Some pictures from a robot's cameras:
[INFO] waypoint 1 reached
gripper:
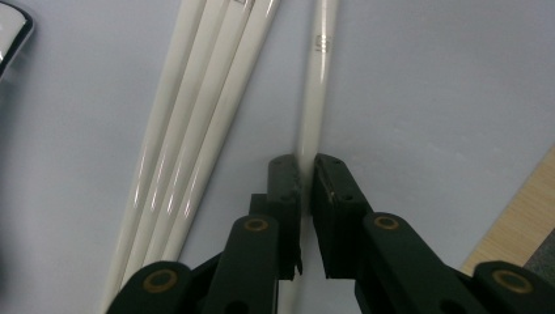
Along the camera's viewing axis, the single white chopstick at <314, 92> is 10.2 centimeters out.
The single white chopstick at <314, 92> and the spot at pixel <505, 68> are 6.8 centimeters apart.
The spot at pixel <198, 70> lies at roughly 9.8 centimeters from the camera.
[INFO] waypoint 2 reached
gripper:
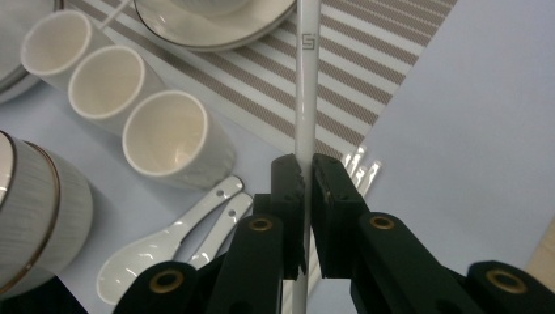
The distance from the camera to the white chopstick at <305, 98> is 9.1 centimeters.
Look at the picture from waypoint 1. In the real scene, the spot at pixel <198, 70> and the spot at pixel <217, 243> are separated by 6.8 centimeters, point to point.
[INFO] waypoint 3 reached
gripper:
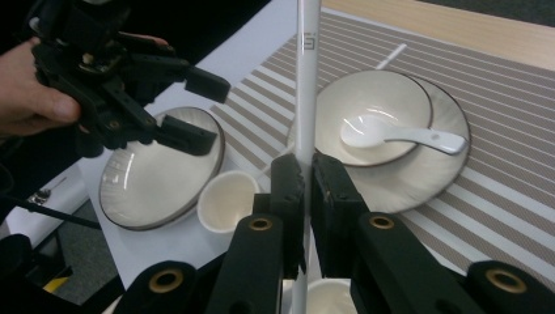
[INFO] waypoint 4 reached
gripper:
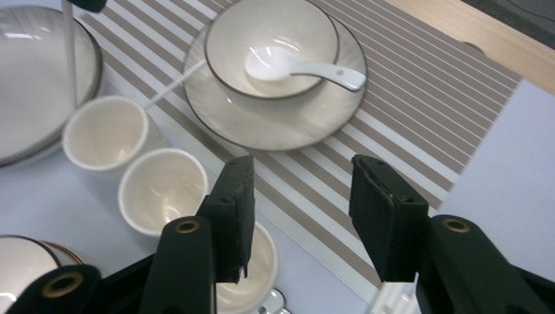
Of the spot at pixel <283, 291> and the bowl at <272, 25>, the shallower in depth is the spot at pixel <283, 291>.
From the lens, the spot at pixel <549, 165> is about 27.9 centimeters away.
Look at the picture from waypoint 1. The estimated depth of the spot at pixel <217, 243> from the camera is 11.5 centimeters.
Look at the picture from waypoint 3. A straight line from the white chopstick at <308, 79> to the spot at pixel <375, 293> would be 6.4 centimeters long.
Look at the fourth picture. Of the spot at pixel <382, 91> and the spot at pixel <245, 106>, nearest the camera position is the spot at pixel <245, 106>.
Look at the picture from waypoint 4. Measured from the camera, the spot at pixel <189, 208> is 25.4 centimeters away.
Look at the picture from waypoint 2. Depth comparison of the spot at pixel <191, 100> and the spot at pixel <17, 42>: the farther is the spot at pixel <17, 42>.
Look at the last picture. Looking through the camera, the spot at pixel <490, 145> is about 28.6 centimeters away.
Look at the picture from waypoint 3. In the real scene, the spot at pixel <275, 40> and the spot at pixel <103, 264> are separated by 119.0 centimeters, point to point.
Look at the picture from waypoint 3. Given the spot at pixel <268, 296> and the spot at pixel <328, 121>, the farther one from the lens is the spot at pixel <328, 121>.
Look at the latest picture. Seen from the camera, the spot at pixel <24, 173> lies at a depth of 27.3 centimeters.
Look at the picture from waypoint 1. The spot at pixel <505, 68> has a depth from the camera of 10.0 centimeters.
